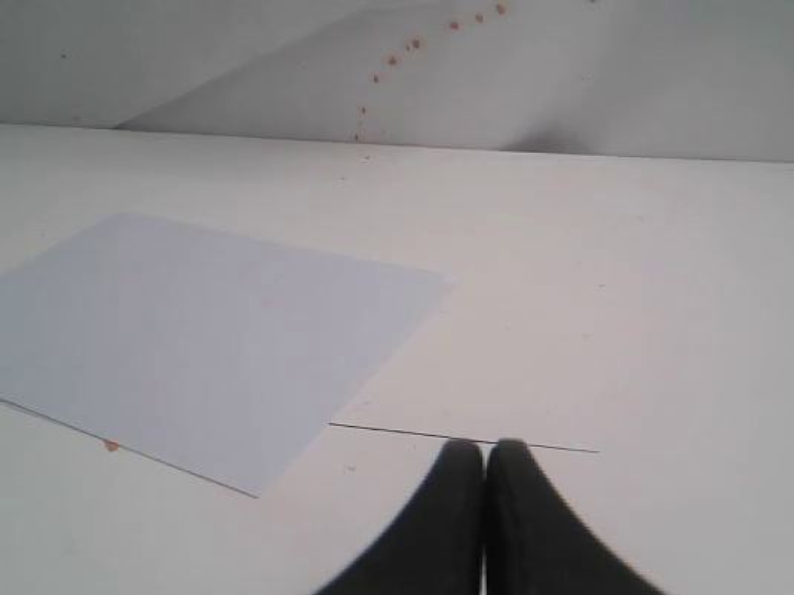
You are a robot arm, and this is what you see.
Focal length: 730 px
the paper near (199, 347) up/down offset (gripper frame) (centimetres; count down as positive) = 9.4
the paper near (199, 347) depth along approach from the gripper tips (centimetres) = 31.1
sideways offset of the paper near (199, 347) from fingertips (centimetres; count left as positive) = 16.3
